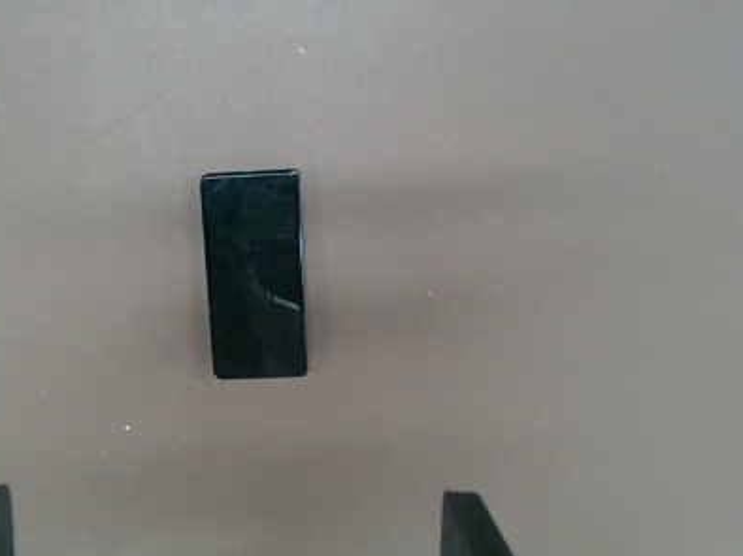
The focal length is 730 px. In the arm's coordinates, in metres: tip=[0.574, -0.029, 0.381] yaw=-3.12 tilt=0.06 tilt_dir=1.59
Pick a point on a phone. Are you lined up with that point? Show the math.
Phone: at (249, 210)
Where the gripper would land: (261, 232)
Error right in the image ≈ -0.009 m
Error up in the image ≈ 0.016 m
Image right, in the arm's axes = (cos(yaw), sin(yaw)) = (cos(-3.12), sin(-3.12)) = (-1.000, -0.022)
Image up, in the arm's axes = (-sin(yaw), cos(yaw)) = (0.022, -1.000)
Move = error right * image right + error up * image up = -0.009 * (-1.000, -0.022) + 0.016 * (0.022, -1.000) = (0.009, -0.016) m
Goal = tip + move = (0.574, -0.029) + (0.009, -0.016) = (0.583, -0.045) m
Distance to move = sqrt(0.009^2 + (-0.016)^2) = 0.018 m
Lined up (within 0.02 m)? 0.018 < 0.02, so yes
